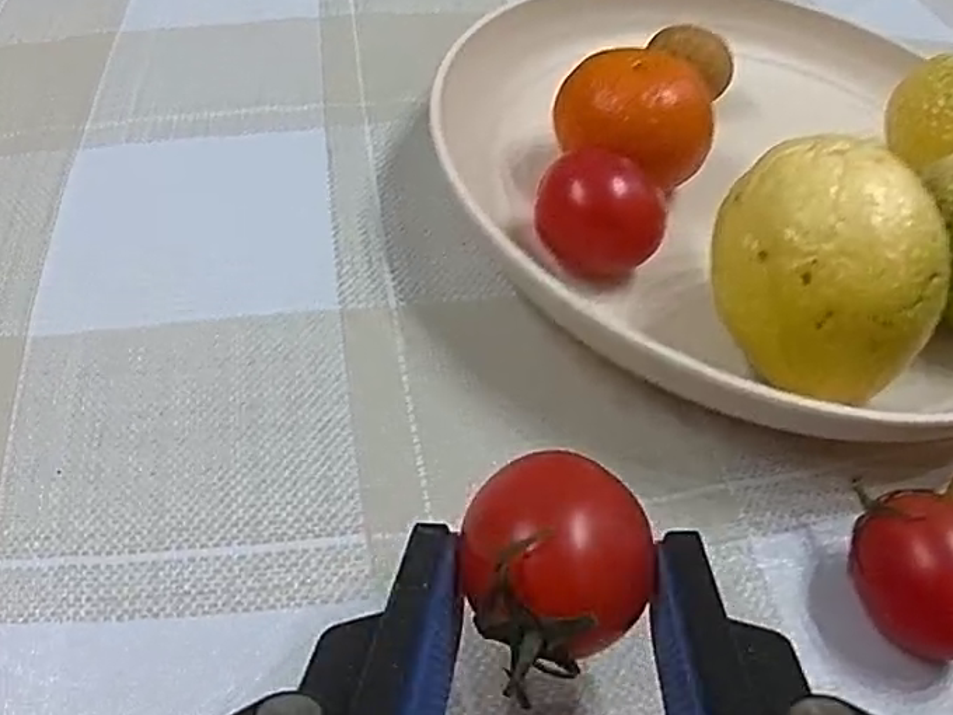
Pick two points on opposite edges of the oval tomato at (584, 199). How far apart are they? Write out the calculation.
True size ≈ 3.6 cm
Endpoints: (550, 165), (645, 260)
Apparent size = √((645 - 550)² + (260 - 165)²) = 134 px
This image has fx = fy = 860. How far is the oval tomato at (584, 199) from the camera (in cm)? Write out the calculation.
Depth = focal length · true size / apparent size = 860 · 3.6 / 134 = 23.1 cm
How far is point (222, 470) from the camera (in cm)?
18.9
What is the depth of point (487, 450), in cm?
20.5
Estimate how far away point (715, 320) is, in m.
0.24
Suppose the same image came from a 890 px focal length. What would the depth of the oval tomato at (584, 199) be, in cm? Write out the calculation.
Depth = focal length · true size / apparent size = 890 · 3.6 / 134 = 23.9 cm
